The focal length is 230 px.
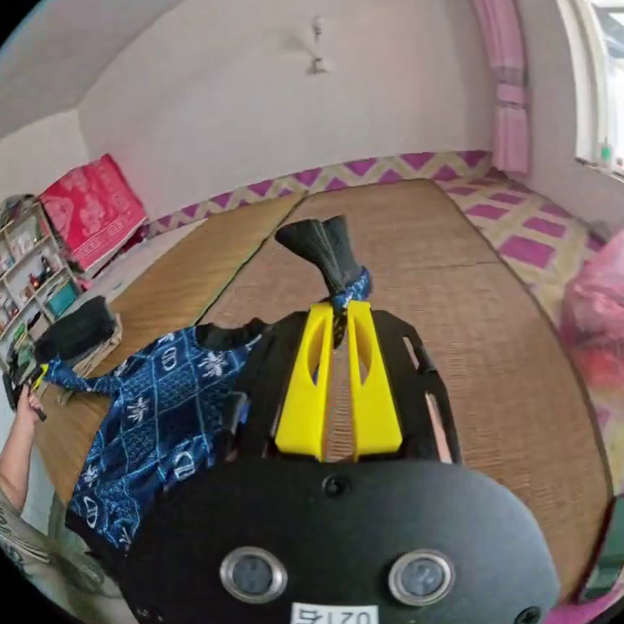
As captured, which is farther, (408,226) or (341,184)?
(341,184)

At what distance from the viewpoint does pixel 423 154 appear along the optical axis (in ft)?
7.46

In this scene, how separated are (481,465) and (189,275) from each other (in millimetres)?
2093

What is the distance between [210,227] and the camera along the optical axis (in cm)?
281.8

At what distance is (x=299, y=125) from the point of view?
7.897 feet

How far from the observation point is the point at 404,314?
2.889 ft

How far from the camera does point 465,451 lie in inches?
17.81

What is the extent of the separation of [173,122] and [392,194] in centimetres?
345.5

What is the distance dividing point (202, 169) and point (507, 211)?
12.683 ft

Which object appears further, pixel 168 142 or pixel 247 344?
pixel 168 142

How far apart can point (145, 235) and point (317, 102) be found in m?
4.00

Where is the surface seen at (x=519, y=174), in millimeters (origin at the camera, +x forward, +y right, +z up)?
(1688, 2283, 1554)

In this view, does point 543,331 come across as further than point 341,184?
No

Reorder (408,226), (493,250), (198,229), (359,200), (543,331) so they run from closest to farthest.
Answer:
(543,331), (493,250), (408,226), (359,200), (198,229)

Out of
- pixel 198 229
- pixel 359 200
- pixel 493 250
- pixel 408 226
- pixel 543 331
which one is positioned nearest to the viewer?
pixel 543 331

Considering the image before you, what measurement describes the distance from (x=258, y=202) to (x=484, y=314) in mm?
3165

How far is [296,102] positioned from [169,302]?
2.69 metres

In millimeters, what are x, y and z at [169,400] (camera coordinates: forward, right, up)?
(857, -605, -365)

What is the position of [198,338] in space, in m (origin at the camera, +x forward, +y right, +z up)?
(1.114, -0.571, -0.132)

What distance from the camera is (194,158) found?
2.92 metres

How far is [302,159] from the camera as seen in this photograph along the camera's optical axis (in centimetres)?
267.5

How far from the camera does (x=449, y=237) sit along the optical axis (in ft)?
4.00

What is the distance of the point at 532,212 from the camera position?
121.4cm
